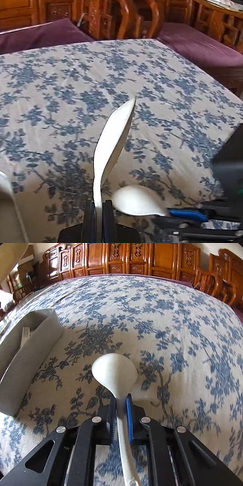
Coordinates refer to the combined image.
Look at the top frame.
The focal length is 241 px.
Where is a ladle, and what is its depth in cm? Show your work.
Location: (134, 201)
Endpoints: (140, 185), (140, 215)
Span in the image = 215 - 185 = 30 px
True span ~ 3.5 cm
Distance = focal length * true span / span in the image = 241 * 3.5 / 30 = 28.1 cm
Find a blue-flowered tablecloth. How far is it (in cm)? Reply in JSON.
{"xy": [21, 101], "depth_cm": 42.7}
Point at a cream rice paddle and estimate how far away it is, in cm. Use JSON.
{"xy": [113, 144], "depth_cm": 12.7}
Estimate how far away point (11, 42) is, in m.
0.915
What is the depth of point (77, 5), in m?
1.094
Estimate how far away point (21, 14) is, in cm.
104.9
